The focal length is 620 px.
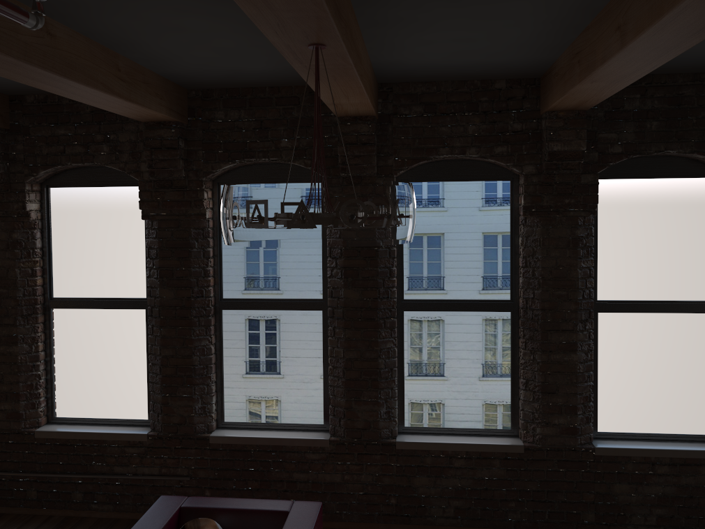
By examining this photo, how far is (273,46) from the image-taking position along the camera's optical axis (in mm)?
3485

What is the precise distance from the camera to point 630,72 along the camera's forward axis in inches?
120

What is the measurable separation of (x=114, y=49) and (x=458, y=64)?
2.12 m

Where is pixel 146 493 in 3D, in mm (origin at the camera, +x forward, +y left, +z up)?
(5050, 1654, -1833)

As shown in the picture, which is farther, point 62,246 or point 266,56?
point 62,246

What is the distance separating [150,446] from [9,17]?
13.0ft

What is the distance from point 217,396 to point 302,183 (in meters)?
3.33

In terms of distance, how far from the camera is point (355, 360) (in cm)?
477

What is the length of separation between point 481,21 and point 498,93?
56.8 inches

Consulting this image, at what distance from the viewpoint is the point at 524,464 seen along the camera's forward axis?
15.4 feet

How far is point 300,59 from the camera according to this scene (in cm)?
273

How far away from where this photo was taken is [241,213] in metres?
2.27

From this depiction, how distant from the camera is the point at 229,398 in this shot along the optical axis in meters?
5.08

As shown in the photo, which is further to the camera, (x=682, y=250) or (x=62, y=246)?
(x=62, y=246)

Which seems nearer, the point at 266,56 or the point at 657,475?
the point at 266,56

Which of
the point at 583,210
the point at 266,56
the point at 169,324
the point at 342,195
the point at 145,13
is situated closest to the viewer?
the point at 342,195

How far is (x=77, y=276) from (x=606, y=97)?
4.26 m

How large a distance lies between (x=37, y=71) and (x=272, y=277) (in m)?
2.46

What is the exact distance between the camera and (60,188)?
5.11 meters

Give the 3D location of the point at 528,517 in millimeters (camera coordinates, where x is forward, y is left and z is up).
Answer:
(4721, -1321, -1889)

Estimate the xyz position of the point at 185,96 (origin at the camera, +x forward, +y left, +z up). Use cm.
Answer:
(466, 127, 128)

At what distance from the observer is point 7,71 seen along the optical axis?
114 inches

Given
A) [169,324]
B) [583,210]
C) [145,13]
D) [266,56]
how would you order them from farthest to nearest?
[169,324] → [583,210] → [266,56] → [145,13]
